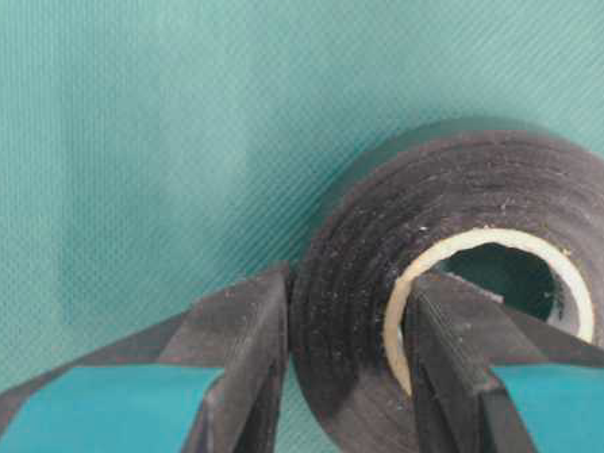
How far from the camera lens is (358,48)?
0.165m

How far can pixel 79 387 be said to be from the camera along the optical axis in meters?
0.091

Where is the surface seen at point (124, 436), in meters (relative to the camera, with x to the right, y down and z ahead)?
(-0.017, 0.020, 0.081)

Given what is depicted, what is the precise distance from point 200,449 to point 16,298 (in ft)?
0.335

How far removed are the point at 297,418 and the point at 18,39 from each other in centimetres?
9.3

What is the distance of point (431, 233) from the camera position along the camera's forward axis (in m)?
0.143

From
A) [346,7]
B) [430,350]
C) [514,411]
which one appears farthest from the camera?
[346,7]

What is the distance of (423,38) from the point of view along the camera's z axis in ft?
0.540

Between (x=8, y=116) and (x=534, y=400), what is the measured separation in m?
0.118

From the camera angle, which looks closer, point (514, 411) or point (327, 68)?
point (514, 411)

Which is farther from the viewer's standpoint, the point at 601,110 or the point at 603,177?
the point at 601,110

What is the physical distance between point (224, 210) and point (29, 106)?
0.042 m

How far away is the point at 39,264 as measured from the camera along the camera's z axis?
172 mm

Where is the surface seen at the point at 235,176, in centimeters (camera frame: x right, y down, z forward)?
(-1.3, -1.0, 16.9)

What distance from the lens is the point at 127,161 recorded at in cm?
16.8

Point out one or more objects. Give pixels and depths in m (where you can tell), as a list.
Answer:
- black roll (495,292)
- cloth (104,98): 0.165 m

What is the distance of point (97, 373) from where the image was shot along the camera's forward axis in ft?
0.313

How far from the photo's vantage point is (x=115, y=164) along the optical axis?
168 millimetres
